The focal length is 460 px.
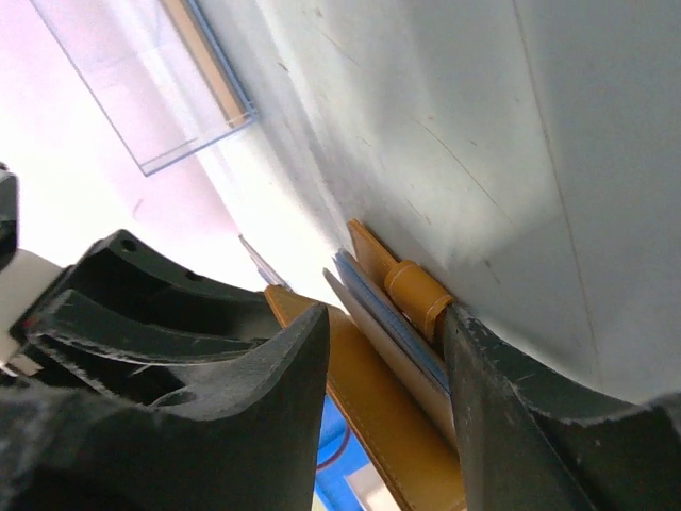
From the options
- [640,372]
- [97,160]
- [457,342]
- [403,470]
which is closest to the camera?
[640,372]

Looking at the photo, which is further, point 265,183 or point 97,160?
point 97,160

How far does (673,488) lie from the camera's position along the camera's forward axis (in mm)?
33

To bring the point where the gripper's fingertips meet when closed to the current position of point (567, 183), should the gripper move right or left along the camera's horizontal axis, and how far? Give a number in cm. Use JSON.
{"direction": "right", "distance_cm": 2.5}

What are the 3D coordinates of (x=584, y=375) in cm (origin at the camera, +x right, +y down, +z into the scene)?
(5.9, 2.9, 10.4)

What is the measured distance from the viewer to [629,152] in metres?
0.063

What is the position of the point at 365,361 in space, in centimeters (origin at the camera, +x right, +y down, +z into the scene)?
(1.0, 4.2, 18.3)

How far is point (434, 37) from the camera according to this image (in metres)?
0.089

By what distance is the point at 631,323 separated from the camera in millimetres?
81

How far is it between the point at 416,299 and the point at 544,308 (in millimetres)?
52

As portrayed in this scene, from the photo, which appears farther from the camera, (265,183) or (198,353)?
(265,183)

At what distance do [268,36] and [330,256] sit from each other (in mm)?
133

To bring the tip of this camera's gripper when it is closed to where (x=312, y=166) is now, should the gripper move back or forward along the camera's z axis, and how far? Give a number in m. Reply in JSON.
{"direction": "forward", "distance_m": 0.061}

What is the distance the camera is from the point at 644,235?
0.224 ft

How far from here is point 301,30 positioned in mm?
141

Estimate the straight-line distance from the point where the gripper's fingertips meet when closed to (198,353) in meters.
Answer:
0.091

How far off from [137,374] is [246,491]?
0.491 feet

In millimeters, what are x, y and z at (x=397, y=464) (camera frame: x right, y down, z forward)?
(19, 69, 149)

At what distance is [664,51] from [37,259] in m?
0.242

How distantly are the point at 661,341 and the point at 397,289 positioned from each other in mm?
90

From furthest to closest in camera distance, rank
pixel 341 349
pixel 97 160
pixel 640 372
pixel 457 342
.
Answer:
1. pixel 97 160
2. pixel 341 349
3. pixel 457 342
4. pixel 640 372

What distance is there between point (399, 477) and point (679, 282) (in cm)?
10.9

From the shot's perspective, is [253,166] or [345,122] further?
[253,166]

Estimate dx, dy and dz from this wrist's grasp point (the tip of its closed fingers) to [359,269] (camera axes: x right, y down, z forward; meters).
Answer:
(-0.007, -0.012, 0.036)

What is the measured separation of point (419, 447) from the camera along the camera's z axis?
0.155 metres

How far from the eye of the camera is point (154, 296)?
0.745 ft

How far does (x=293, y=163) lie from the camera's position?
235 mm
